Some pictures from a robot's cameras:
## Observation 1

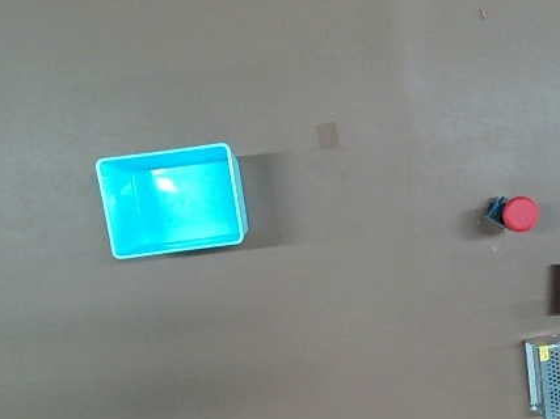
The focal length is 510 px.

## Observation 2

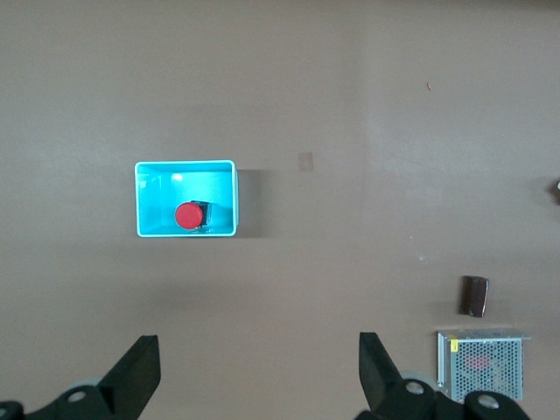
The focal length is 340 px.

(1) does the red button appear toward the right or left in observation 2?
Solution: left
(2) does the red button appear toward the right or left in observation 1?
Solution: right
